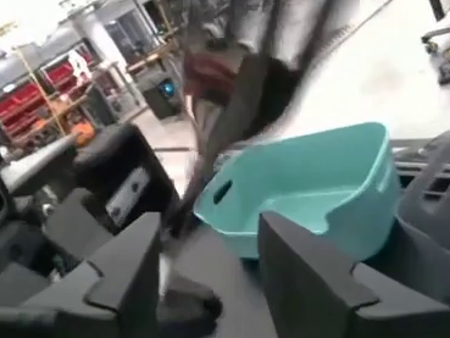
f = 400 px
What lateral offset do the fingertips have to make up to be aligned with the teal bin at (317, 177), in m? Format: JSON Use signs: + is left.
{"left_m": -0.172}
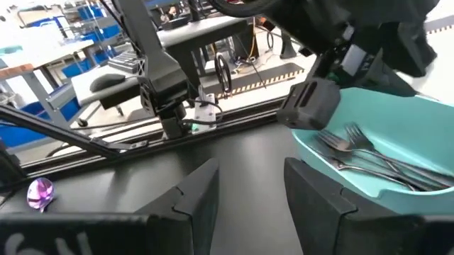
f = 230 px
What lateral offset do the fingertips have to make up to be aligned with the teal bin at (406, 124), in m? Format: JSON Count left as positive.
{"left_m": -0.223}
